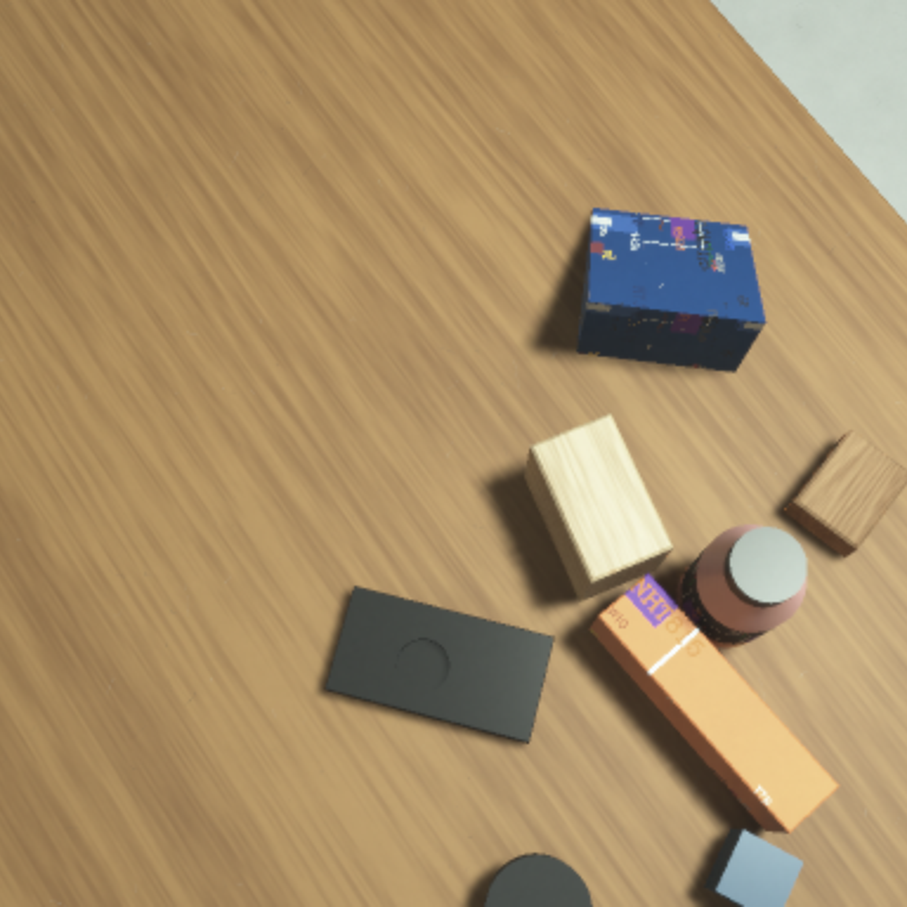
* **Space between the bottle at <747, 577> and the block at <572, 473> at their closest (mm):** 12
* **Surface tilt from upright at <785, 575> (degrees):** 90
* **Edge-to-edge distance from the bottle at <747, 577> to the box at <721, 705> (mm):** 5
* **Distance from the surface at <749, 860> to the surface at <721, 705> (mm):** 65
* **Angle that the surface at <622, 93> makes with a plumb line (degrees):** 90
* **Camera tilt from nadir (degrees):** 15
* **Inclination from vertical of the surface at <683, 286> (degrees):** 50
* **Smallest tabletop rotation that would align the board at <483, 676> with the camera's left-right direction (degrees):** 15
